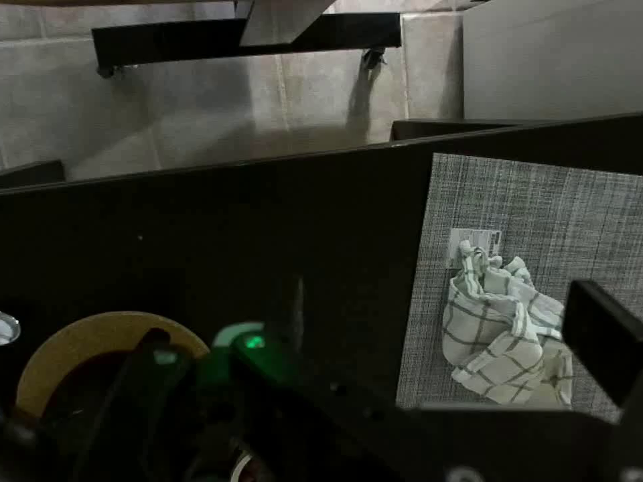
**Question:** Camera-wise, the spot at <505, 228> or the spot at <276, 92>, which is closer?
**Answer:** spot at <505, 228>

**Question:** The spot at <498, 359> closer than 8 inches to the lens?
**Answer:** no

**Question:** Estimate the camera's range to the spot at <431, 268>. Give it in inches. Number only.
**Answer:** 20.5

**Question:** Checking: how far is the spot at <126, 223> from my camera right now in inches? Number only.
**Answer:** 17.7

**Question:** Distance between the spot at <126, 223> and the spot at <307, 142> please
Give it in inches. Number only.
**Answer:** 33.6

